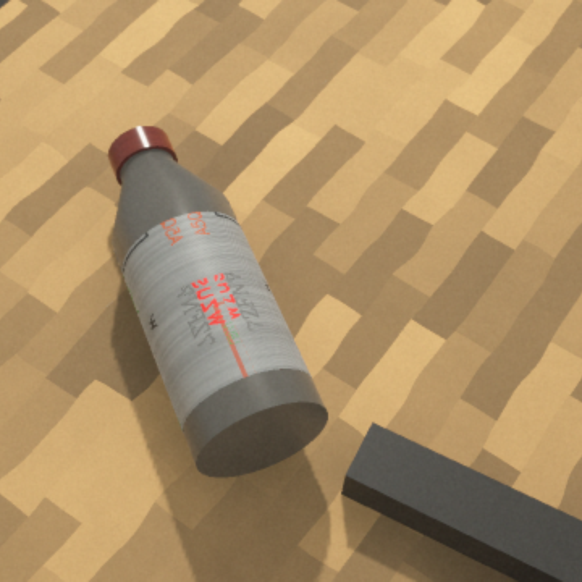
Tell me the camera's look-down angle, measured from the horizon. 57 deg
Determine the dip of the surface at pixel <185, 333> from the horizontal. 36 deg
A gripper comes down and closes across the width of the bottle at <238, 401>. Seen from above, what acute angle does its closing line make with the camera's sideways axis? 26 deg
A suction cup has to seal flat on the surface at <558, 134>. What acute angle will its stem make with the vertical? 0 deg
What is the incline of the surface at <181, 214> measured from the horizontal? 2 deg
